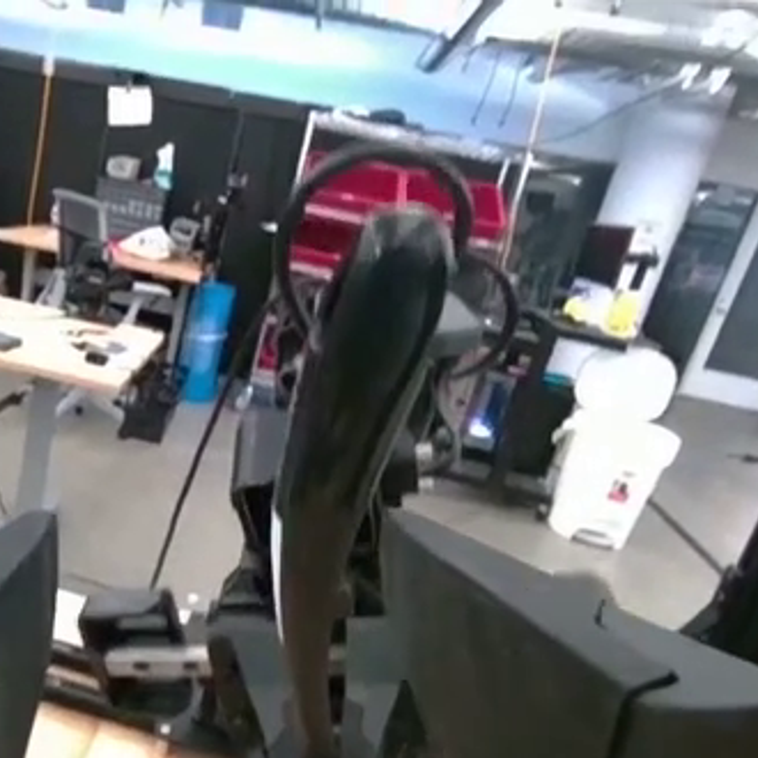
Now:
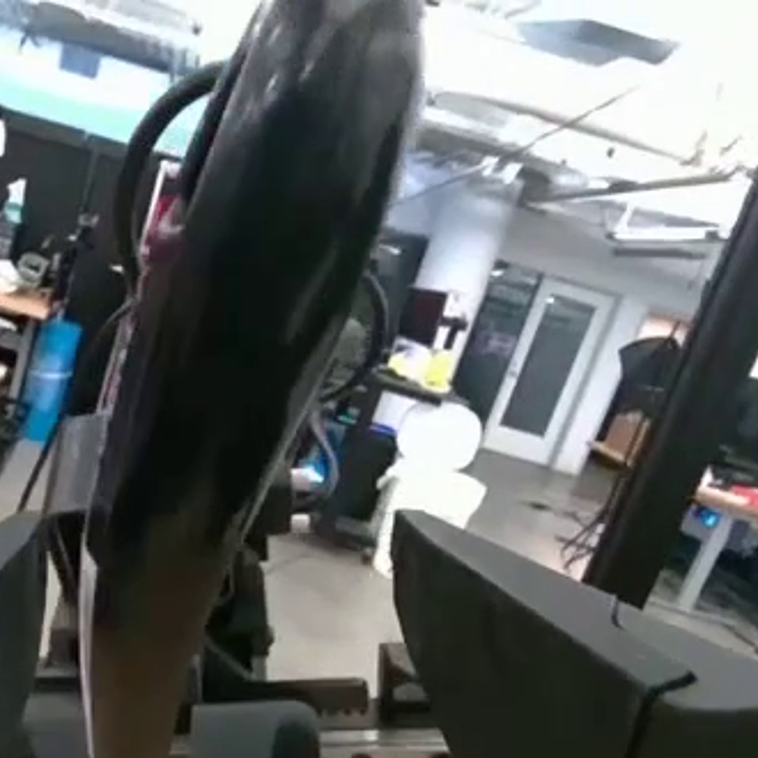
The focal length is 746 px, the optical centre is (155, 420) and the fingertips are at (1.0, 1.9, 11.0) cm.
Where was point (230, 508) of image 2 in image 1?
[357, 481]
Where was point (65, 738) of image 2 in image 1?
[258, 642]
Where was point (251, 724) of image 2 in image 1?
[390, 632]
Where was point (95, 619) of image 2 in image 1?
[281, 562]
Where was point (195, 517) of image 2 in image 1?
[337, 487]
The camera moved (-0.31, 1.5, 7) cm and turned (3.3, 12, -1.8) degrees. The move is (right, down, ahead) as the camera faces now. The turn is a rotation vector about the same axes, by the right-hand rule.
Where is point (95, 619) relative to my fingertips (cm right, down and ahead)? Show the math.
Same point in image 1: (281, 562)
Lens distortion: small, but there's too little parallax to triangulate reliably
Estimated depth ≈ 10.4 cm
Right of the camera = (x - centre x) · depth / focal length = (95 - 155) · 10.4 / 746 = -0.8 cm
Down from the camera = (y - centre y) · depth / focal length = (619 - 420) · 10.4 / 746 = 2.8 cm
From the fingertips = (right, down, depth) - fingertips = (-0.8, 2.8, 10.4) - (1.0, 1.9, 11.0) = (-1.8, 0.9, -0.6) cm
Between the fingers? yes
